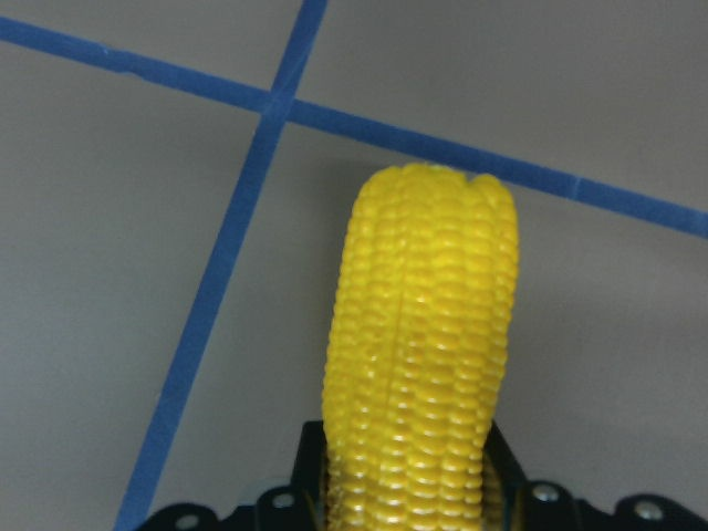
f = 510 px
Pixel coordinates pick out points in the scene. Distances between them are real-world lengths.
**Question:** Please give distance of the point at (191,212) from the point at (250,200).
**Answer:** The distance is about 2.3 cm.

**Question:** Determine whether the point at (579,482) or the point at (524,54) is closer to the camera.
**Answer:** Pretty sure it's the point at (579,482).

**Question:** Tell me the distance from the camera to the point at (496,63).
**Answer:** The camera is 20.3 cm from the point at (496,63).

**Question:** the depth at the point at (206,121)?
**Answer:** 20.1 cm.

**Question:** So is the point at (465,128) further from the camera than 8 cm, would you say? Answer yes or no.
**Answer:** yes

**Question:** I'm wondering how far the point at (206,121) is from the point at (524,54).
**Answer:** Estimated: 12.9 cm.

